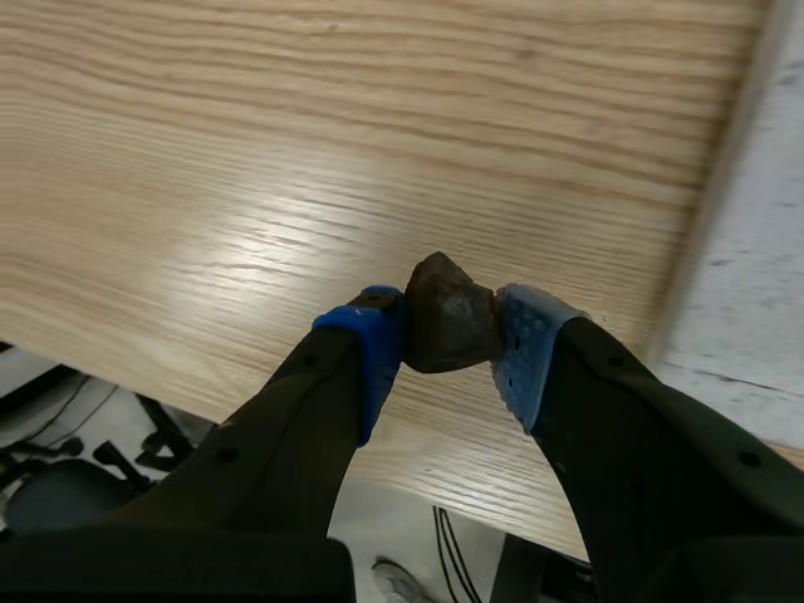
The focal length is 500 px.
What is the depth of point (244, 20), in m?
0.121
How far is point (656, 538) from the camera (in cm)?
8.2
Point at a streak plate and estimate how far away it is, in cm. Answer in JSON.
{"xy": [753, 240], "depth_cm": 8.8}
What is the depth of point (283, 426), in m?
0.082
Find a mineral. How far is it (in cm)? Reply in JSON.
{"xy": [442, 314], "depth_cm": 12.3}
